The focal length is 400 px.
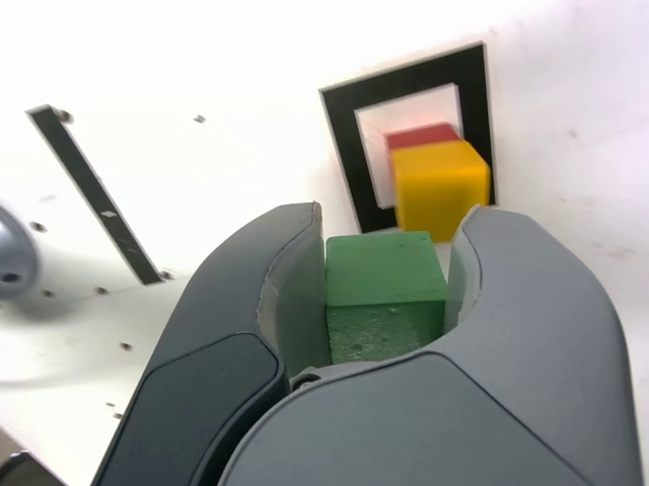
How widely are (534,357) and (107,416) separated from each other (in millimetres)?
497

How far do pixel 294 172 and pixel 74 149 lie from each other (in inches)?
6.04

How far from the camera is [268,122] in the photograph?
0.831ft

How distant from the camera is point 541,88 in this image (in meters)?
0.23

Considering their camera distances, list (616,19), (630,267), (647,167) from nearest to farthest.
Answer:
(616,19) → (647,167) → (630,267)

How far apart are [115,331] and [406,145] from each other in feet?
1.01

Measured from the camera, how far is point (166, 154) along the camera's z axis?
0.27 m

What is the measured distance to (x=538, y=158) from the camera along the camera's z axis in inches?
10.04

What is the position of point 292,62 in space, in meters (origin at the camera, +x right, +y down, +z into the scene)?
(-0.017, -0.108, 0.234)

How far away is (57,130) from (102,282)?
0.13 metres

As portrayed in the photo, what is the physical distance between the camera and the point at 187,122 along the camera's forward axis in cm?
25.7

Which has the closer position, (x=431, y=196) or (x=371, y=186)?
(x=431, y=196)

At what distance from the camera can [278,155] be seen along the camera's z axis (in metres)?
0.27

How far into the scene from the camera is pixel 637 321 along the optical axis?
1.046ft

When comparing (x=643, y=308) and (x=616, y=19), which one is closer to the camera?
(x=616, y=19)

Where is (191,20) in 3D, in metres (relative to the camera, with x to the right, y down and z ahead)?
(-0.075, -0.128, 0.226)

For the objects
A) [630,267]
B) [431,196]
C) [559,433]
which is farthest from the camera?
[630,267]

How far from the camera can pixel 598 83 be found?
23.0cm

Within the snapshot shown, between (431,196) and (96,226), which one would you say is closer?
(431,196)

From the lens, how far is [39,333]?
0.37 m

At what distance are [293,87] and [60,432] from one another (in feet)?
1.59

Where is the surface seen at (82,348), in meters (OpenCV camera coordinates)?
(-0.231, 0.102, 0.380)

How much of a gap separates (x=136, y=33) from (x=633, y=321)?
1.370 feet
